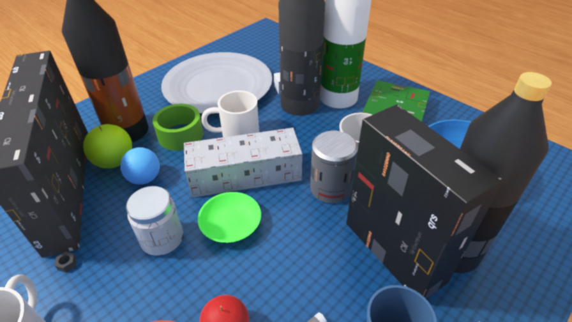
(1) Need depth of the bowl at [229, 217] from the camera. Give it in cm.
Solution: 67.9
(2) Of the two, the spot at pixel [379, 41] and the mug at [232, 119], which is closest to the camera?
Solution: mug at [232, 119]
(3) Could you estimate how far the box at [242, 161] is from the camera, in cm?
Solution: 68.2
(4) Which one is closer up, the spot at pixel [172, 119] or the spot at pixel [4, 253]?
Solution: spot at pixel [4, 253]
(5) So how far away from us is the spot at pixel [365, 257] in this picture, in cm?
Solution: 62.5
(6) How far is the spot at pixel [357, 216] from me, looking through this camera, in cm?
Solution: 62.9
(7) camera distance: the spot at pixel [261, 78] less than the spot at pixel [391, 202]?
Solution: no
